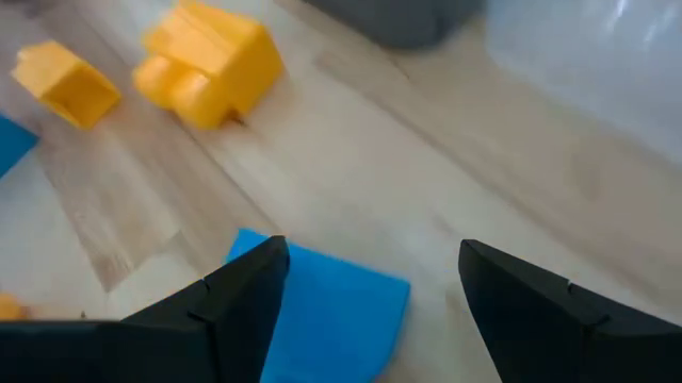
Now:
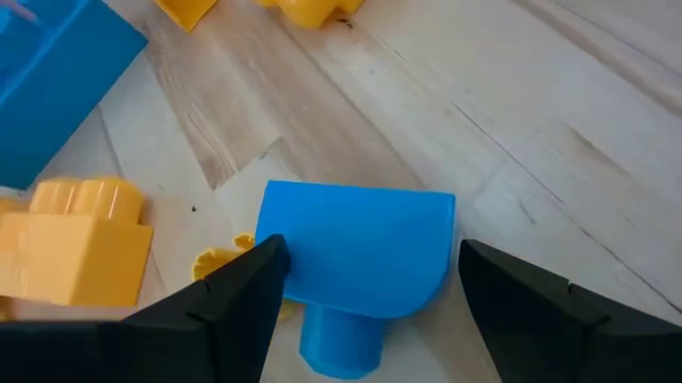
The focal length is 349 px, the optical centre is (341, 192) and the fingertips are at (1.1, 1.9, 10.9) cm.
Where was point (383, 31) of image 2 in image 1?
[273, 129]
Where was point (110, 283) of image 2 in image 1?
out of view
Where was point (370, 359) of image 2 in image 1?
out of view
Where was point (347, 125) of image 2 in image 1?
[243, 215]
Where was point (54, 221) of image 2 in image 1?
out of view
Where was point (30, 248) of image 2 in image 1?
out of view
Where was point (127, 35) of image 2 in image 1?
[13, 135]
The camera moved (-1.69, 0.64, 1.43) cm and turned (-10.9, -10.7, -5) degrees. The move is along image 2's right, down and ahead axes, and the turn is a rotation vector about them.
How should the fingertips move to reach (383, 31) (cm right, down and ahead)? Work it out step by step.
Match in image 1: (273, 129)
Lens distortion: small
Without the rotation = (273, 129) rotated by (10.9, 10.7, 5) degrees = (346, 56)
Parallax in x = 346 - 383 = -37 px
Pixels from centre = 346 - 341 = 5 px
Depth = (focal length · move right - pixels from centre · move ahead) / parallax = (349 · (-1.69) - 5 · 1.43) / (-37) = (-589.81 - 7.15) / (-37) = -596.96 / (-37) = 16.1 cm
Right of the camera = (x - centre x) · depth / focal length = (383 - 341) · 16.1 / 349 = 1.9 cm
Down from the camera = (y - centre y) · depth / focal length = (31 - 192) · 16.1 / 349 = -7.4 cm
Offset = (right, down, depth) - fingertips = (1.9, -7.4, 16.1) - (1.1, 1.9, 10.9) = (0.8, -9.3, 5.2) cm
Is that point where the fingertips would close? no
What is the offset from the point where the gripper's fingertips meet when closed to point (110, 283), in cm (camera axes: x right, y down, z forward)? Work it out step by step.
Match in image 1: out of view, so can't triangulate
Estimated depth ≈ 15.4 cm
Right of the camera = (x - centre x) · depth / focal length = (110 - 341) · 15.4 / 349 = -10.2 cm
Down from the camera = (y - centre y) · depth / focal length = (283 - 192) · 15.4 / 349 = 4.0 cm
Offset = (right, down, depth) - fingertips = (-10.2, 4.0, 15.4) - (1.1, 1.9, 10.9) = (-11.3, 2.1, 4.5) cm
Is that point where the fingertips would close? no
